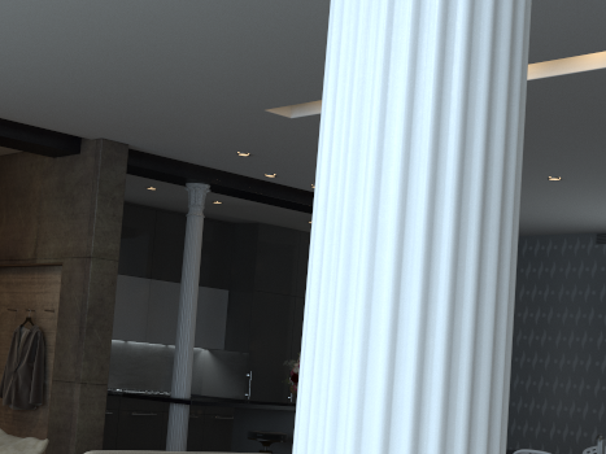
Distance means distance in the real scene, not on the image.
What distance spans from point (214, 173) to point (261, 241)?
10.4ft

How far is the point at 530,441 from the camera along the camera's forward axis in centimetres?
1263

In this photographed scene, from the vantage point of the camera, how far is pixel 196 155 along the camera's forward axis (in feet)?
31.7

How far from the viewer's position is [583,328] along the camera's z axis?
1240 centimetres

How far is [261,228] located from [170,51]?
7022 millimetres

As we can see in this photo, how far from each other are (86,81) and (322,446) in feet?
22.2

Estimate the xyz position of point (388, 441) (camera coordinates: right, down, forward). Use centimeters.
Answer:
(6, 16, 87)

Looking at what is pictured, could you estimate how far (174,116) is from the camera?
8.27 m

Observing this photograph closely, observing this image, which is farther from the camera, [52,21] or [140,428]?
[140,428]

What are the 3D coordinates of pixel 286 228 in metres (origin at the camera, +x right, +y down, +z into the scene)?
(-0.21, 0.03, 13.84)

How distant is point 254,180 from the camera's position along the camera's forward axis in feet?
35.5

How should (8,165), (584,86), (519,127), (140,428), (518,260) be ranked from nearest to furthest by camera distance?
(519,127)
(584,86)
(8,165)
(140,428)
(518,260)

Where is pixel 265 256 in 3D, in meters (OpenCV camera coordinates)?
(-0.45, 0.35, 13.57)

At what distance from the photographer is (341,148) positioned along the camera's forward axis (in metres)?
0.94

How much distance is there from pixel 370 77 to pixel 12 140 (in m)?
8.50

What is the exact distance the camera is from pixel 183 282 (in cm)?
1040

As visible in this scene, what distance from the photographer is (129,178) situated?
11.1m

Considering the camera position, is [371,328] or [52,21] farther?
[52,21]

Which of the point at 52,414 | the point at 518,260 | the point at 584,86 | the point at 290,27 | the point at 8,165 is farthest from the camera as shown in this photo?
the point at 518,260

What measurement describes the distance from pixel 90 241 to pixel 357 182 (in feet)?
27.6

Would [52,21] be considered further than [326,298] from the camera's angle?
Yes

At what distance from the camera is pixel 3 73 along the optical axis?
7372 mm

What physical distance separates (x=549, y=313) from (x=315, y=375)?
12.1 m
